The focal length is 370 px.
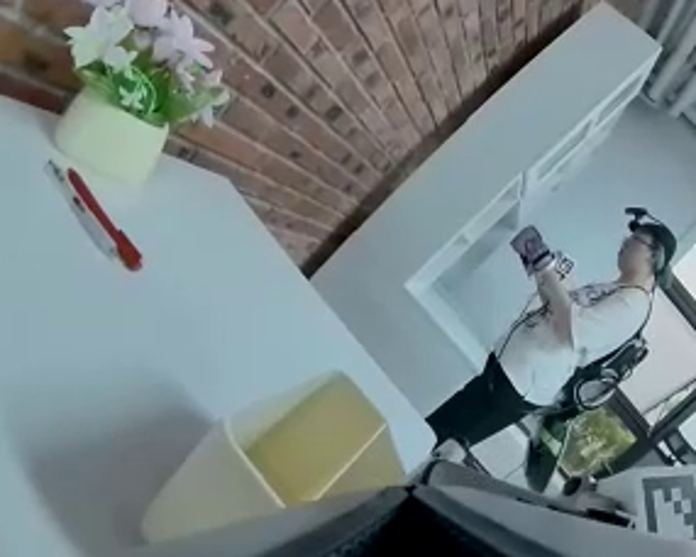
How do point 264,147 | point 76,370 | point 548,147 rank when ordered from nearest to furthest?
point 76,370 < point 264,147 < point 548,147

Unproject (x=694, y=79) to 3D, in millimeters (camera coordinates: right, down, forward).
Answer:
(1670, -1062, 1243)

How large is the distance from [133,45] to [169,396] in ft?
1.057

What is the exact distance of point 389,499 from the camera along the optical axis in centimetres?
9.4

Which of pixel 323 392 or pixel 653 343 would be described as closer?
pixel 323 392

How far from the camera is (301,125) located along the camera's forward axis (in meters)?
0.750

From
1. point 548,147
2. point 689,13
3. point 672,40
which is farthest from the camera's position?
point 672,40

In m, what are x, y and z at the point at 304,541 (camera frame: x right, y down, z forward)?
(-0.012, 0.059, 0.073)

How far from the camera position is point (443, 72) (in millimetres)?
886

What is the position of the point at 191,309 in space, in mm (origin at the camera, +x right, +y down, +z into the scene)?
(-149, 27, 346)

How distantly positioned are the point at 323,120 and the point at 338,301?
0.570 m

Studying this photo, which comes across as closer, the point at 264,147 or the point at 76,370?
the point at 76,370

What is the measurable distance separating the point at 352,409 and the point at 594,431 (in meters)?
2.695

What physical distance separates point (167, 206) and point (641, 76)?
4.512ft

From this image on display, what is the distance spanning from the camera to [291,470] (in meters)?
0.230

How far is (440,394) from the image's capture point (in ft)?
3.416

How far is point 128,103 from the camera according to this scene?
0.343 m

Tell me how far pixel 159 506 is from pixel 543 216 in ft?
7.422

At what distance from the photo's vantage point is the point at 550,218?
1967 millimetres

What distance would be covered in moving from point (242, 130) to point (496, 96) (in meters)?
0.765

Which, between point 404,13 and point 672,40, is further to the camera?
point 672,40

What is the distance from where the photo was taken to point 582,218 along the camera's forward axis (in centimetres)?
189.8

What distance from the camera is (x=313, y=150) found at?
0.837 meters
